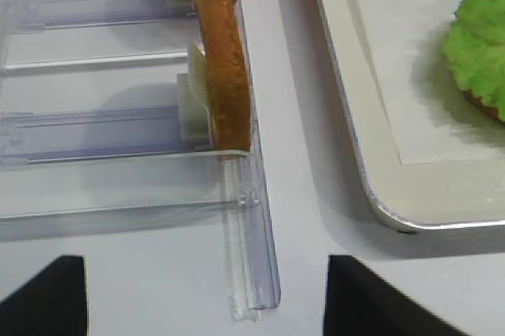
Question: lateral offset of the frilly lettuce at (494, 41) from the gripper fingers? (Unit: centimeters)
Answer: right by 17.6

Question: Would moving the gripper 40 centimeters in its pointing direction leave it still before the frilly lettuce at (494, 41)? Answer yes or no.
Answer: No

